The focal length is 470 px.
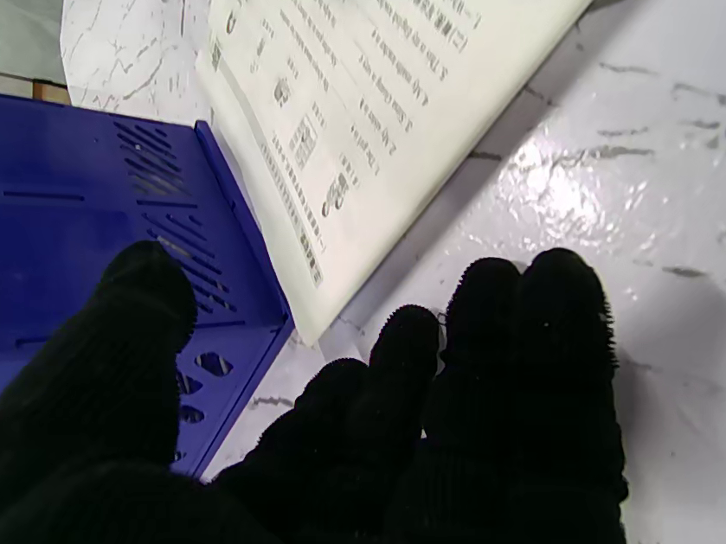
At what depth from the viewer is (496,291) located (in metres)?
0.10

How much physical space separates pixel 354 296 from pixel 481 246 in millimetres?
61

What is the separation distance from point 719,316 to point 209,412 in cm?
22.1

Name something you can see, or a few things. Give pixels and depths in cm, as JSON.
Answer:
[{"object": "booklet", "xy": [357, 80], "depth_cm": 17.2}]

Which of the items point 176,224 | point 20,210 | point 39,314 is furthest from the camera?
point 176,224

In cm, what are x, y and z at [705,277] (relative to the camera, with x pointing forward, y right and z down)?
(9.9, 6.9, 0.1)

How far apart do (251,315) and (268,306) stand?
1.1 cm

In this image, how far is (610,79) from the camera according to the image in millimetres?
112

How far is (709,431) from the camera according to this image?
98mm

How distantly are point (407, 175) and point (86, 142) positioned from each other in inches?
7.08

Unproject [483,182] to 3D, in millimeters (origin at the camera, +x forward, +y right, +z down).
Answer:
(139, 34, -26)

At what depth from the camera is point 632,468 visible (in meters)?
0.11

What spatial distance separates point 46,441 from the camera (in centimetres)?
5.6

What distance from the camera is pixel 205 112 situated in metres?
0.29

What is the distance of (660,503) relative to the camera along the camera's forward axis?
0.345 ft

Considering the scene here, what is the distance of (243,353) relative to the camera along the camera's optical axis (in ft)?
0.70

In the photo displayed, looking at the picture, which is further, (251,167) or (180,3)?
(180,3)

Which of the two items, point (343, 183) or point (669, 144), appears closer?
point (669, 144)
